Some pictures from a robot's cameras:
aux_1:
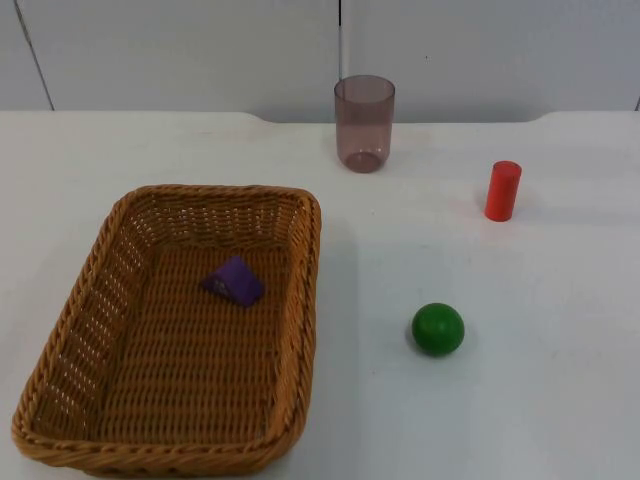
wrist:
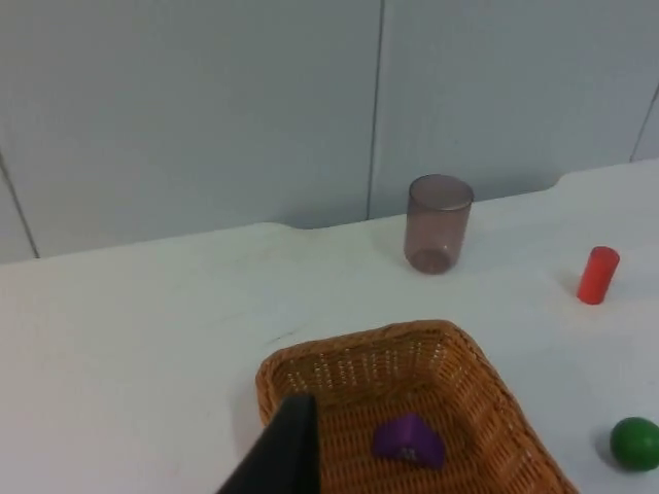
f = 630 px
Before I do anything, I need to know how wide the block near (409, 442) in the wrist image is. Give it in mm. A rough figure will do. roughly 42mm
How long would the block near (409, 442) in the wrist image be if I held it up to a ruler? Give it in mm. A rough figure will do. roughly 61mm
